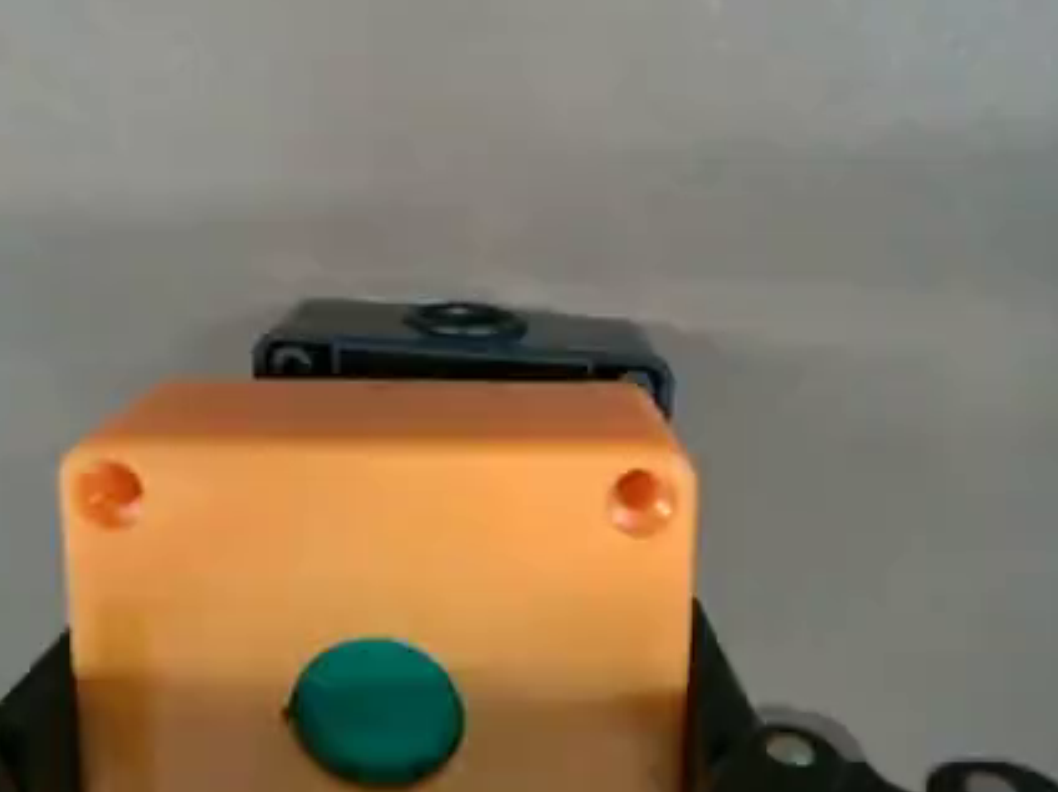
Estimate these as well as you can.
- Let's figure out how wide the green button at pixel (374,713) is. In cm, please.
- approximately 2.0 cm
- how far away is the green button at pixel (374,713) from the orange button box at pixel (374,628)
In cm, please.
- approximately 1.1 cm
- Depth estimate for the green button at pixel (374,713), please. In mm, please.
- approximately 117 mm
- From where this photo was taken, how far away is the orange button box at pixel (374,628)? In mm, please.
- approximately 115 mm
